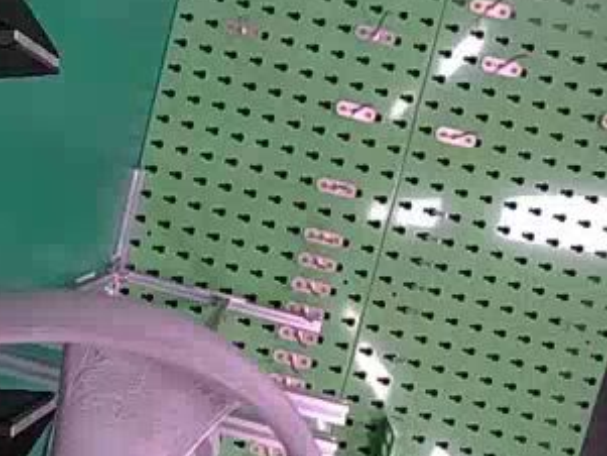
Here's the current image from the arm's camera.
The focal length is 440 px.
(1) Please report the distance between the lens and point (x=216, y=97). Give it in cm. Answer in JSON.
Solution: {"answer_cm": 83.5}
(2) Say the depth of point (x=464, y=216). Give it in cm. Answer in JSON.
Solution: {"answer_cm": 88.3}
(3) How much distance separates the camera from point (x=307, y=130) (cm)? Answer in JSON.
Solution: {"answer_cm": 85.1}
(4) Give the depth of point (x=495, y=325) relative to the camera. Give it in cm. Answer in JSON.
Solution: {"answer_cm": 89.9}
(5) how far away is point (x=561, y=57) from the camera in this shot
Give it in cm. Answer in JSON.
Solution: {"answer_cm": 88.2}
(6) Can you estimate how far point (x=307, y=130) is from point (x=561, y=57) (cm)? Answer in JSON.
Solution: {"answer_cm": 50.9}
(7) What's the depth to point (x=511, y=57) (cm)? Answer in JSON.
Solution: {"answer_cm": 87.4}
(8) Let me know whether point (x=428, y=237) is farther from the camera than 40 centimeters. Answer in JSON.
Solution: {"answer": true}
